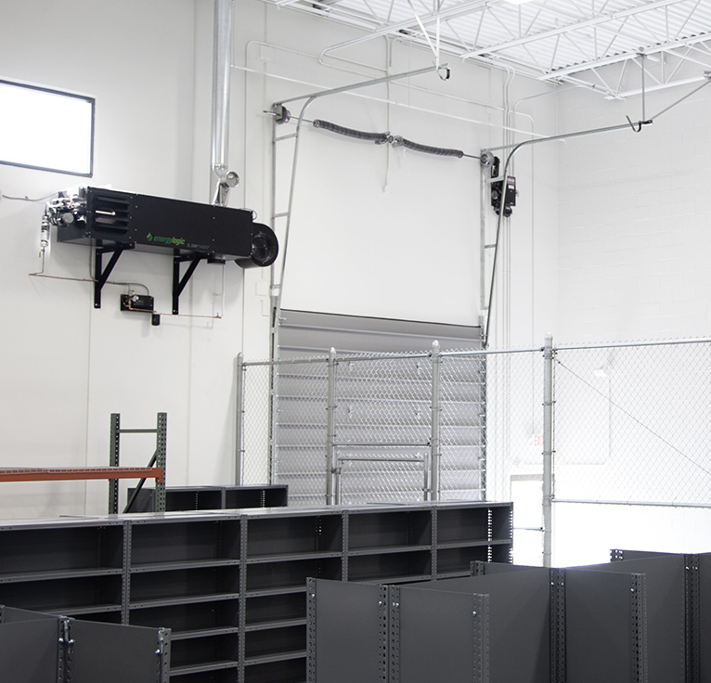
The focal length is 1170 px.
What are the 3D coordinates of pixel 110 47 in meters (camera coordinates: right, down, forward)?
(-2.09, -2.51, 10.01)

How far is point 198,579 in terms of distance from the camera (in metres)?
7.64

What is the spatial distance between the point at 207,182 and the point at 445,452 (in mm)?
3771

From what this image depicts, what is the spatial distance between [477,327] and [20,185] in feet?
17.8

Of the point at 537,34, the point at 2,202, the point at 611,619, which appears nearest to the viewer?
the point at 611,619

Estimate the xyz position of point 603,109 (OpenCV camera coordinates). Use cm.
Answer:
(288, -268, 1353)

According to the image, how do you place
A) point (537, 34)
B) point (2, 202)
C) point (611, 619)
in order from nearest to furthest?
point (611, 619) → point (2, 202) → point (537, 34)

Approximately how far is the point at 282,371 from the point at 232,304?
777mm

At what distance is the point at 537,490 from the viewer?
1322 cm

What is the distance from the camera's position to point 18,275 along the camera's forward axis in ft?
30.6

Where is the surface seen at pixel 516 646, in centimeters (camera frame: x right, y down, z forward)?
(78, 147, 568)

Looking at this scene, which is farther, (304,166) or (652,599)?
(304,166)

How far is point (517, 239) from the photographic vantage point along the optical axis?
525 inches

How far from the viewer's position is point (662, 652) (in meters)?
6.11

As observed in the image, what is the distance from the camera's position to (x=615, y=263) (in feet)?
43.4

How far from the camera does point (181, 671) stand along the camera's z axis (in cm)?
721

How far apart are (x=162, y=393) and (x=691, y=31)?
6.75m

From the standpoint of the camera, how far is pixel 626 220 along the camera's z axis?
13.1 metres

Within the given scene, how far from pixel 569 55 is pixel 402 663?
31.4ft

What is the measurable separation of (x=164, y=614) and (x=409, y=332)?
17.5 feet

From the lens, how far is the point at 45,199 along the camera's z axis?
31.0 ft

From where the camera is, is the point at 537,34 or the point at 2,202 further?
the point at 537,34

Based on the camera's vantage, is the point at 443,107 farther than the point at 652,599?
Yes
